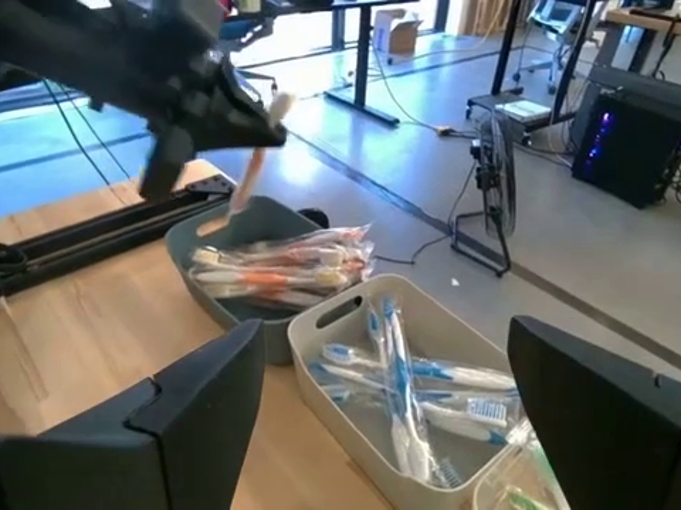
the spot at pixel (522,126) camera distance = 294 centimeters
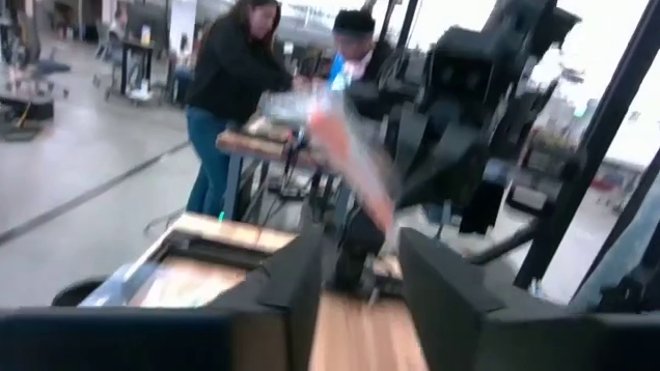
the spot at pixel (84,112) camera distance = 438 centimeters
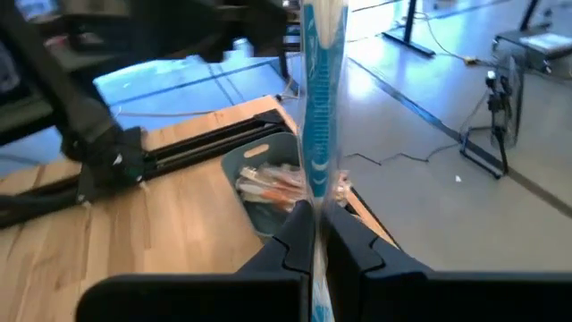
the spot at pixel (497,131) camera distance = 145 centimeters
